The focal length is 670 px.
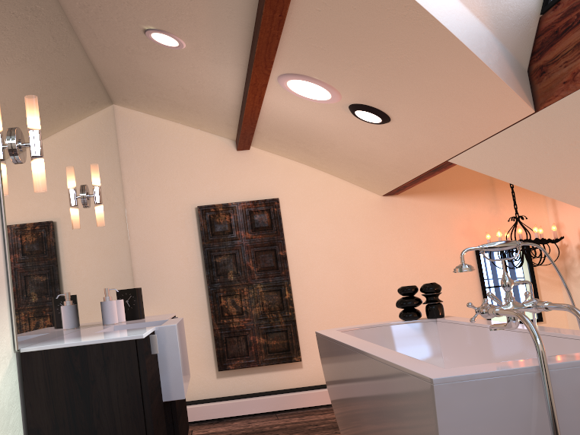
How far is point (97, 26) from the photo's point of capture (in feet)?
12.1

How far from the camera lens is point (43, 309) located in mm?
2300

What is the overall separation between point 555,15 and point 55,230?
2.14m

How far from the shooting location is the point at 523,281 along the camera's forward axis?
2207 millimetres

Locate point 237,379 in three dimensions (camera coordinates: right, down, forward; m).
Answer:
(-0.41, 1.25, 5.19)

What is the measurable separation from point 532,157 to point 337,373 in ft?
4.59

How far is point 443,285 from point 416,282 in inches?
8.5

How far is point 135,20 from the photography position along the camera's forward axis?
11.2ft

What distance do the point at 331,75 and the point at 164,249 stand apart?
94.0 inches

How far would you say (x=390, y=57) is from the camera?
2.95 meters

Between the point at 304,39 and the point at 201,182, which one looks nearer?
the point at 304,39

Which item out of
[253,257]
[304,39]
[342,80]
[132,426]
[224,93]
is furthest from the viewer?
[253,257]

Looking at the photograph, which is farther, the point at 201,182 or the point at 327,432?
the point at 201,182

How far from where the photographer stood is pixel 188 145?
17.6ft

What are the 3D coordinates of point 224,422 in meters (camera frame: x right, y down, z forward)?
(-0.47, 1.49, 4.85)

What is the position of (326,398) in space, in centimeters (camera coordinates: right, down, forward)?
(27, 134, 501)

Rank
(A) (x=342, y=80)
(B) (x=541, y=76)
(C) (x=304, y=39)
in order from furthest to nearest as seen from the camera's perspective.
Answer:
(A) (x=342, y=80)
(C) (x=304, y=39)
(B) (x=541, y=76)

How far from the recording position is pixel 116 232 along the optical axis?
4.47 metres

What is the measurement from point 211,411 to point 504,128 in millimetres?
2954

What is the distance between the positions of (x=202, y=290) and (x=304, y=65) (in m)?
2.41

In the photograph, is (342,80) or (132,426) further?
(342,80)

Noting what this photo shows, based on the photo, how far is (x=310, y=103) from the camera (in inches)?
154

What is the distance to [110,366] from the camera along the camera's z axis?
1.99 meters
